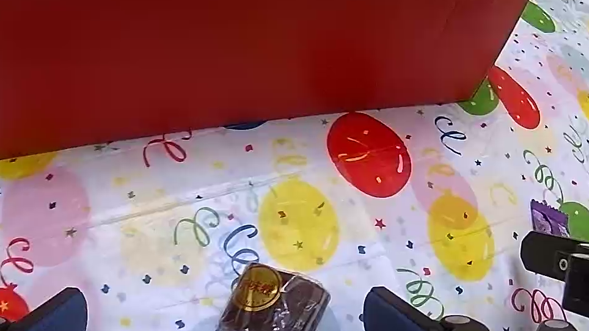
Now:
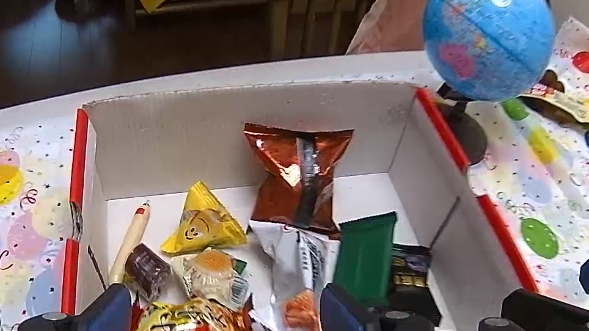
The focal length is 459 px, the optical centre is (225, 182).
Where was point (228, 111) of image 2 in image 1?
out of view
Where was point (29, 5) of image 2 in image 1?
out of view
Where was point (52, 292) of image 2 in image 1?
out of view
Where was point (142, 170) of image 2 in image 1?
out of view
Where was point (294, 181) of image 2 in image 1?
out of view
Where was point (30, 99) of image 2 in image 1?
out of view
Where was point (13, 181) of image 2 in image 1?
out of view
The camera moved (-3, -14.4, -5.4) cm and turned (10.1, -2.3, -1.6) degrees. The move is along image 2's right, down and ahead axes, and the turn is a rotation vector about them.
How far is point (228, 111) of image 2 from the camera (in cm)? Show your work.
Same point in image 1: out of view, so can't triangulate
Estimated depth ≈ 36.2 cm
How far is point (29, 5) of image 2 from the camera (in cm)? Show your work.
Same point in image 1: out of view, so can't triangulate
Estimated depth ≈ 231.3 cm
